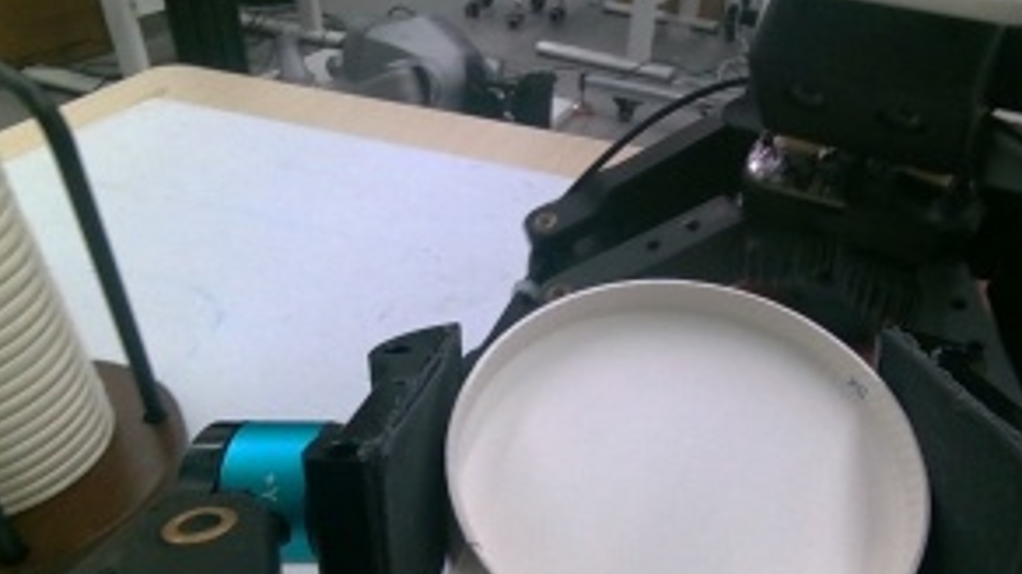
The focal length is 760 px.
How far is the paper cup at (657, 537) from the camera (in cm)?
8.1
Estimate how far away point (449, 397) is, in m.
0.096
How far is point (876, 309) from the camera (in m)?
0.158
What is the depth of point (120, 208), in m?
0.407
